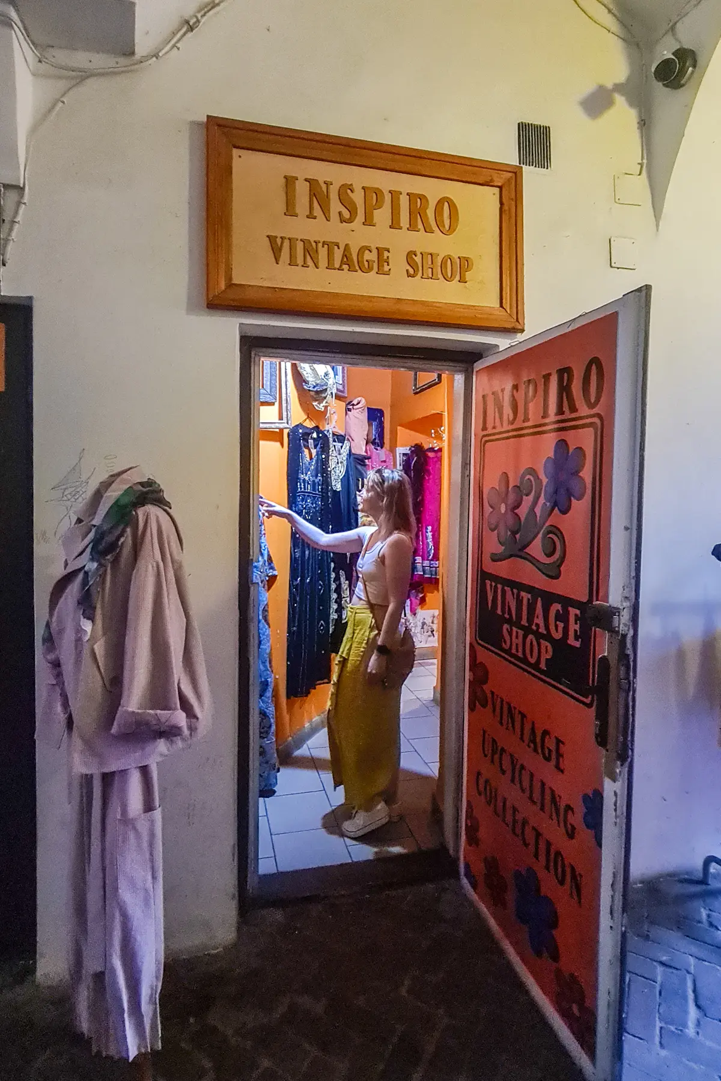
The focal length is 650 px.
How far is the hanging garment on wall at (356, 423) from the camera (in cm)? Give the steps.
Edges: (356, 397), (356, 455)
Actual size ≈ 40.5 cm
Size in pixels = 455 − 397 = 58 px
Depth = focal length × actual size / size in pixels = 650 × 40.5 / 58 = 453.9 cm
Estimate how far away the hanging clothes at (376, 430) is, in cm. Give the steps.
Edges: (375, 407), (376, 449)
Actual size ≈ 33.4 cm
Size in pixels = √((376 − 375)² + (449 − 407)²) = 42 px
Depth = focal length × actual size / size in pixels = 650 × 33.4 / 42 = 516.9 cm
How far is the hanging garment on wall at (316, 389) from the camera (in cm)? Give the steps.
Edges: (307, 363), (323, 411)
Actual size ≈ 29.2 cm
Size in pixels = √((323 − 307)² + (411 − 363)²) = 51 px
Depth = focal length × actual size / size in pixels = 650 × 29.2 / 51 = 372.2 cm
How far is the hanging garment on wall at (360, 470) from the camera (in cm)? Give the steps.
Edges: (354, 454), (359, 492)
Actual size ≈ 26.3 cm
Size in pixels = √((359 − 354)² + (492 − 454)²) = 38 px
Depth = focal length × actual size / size in pixels = 650 × 26.3 / 38 = 449.9 cm
